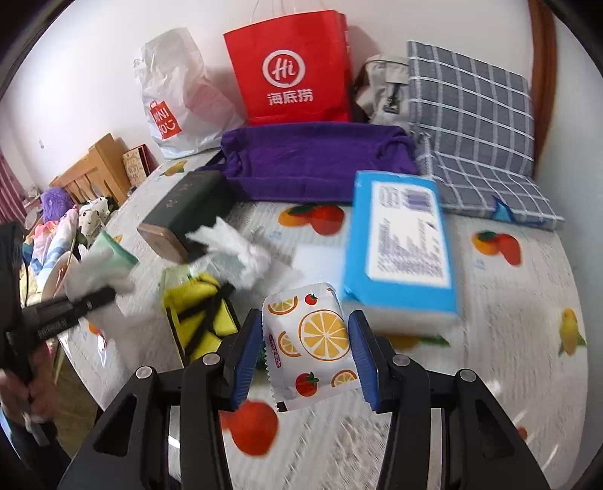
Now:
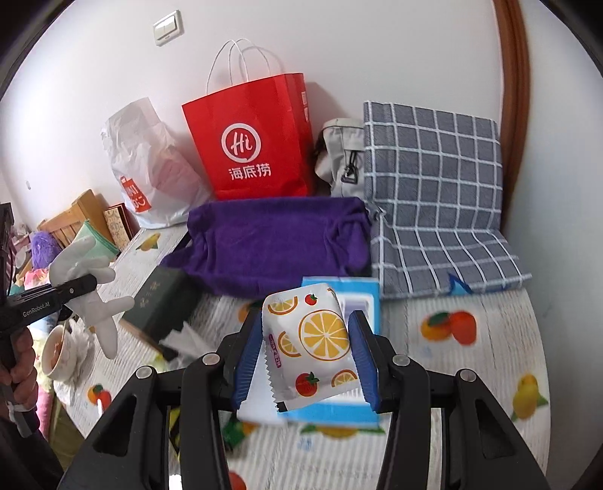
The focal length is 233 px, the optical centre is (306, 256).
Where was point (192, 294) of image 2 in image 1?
[226, 198]
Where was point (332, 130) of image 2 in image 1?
[376, 64]
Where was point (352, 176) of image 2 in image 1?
[394, 107]
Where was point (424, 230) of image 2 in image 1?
[464, 161]
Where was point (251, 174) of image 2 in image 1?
[291, 99]
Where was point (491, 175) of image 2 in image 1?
[523, 125]
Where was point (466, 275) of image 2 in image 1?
[508, 201]
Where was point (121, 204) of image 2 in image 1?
[143, 145]
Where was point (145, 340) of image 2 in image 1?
[168, 241]
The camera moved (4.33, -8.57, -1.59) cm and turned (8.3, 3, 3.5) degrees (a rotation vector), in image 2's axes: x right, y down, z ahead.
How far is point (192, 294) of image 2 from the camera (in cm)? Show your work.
In image 1: (226, 198)
Lens distortion: too large to triangulate
Depth ≈ 32.0 cm
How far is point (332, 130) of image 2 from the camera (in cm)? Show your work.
In image 1: (376, 64)
Lens distortion: too large to triangulate
Depth ≈ 37.9 cm
